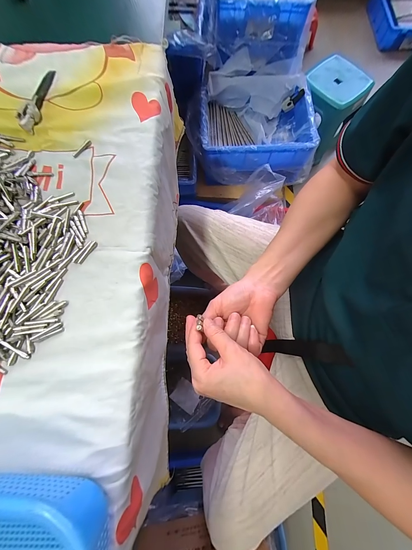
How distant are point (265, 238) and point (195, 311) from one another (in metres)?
0.528

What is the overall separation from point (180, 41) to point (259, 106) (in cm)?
34.9

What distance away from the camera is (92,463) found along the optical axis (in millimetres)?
200

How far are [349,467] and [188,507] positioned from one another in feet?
2.122

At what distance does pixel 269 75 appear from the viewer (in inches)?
33.79

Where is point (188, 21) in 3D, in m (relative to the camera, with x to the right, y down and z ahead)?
(-0.064, -0.920, 0.835)

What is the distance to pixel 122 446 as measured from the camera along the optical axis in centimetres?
20.6

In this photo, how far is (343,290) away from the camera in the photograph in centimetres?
25.1

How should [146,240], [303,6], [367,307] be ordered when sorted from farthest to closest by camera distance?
1. [303,6]
2. [146,240]
3. [367,307]

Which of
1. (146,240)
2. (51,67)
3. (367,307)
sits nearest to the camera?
(367,307)

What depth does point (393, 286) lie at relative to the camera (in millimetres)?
183

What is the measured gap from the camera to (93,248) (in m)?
0.252

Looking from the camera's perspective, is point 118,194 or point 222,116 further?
point 222,116

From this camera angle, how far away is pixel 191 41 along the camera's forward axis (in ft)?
2.570

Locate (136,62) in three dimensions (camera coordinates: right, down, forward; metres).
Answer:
(-0.096, -0.294, 0.319)

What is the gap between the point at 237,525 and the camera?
0.394 meters

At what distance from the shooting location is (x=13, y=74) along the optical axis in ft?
1.037

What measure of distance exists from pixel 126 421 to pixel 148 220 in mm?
205

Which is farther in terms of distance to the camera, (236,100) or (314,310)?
(236,100)

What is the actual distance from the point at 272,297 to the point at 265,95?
3.136 feet

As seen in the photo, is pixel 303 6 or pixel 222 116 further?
pixel 222 116

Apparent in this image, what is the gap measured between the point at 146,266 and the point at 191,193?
2.598 ft

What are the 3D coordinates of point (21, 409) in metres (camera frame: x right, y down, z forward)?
(-0.168, 0.122, 0.209)
